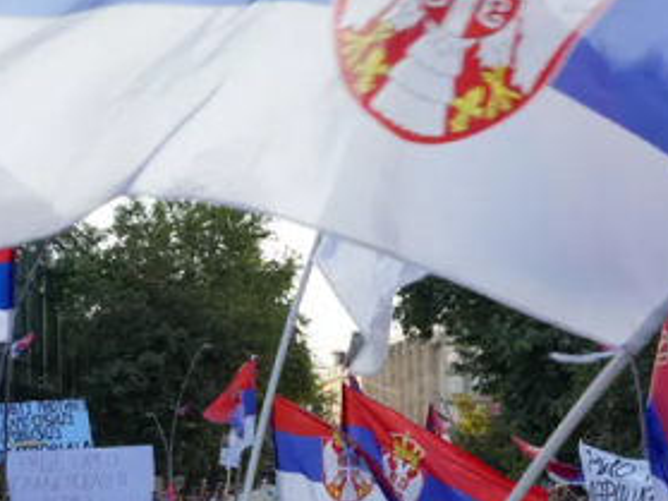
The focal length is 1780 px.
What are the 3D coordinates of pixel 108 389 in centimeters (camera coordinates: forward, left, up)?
(6568, 820, -510)

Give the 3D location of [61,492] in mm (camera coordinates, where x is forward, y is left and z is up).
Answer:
(12228, 1857, -1652)

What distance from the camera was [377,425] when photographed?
438 inches

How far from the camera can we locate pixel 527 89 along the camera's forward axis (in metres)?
3.89

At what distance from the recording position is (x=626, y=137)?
12.6ft

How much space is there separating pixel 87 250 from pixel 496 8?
212 feet

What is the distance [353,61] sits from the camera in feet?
13.1

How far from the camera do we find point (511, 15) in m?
3.90

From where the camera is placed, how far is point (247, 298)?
68.3 m

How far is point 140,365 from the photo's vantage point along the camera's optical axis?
6584 centimetres

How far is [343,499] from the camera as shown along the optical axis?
13.8 metres

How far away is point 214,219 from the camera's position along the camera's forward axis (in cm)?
7017

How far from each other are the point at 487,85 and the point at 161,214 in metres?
67.0

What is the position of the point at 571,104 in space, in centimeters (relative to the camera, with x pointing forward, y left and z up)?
(388, -52, 32)
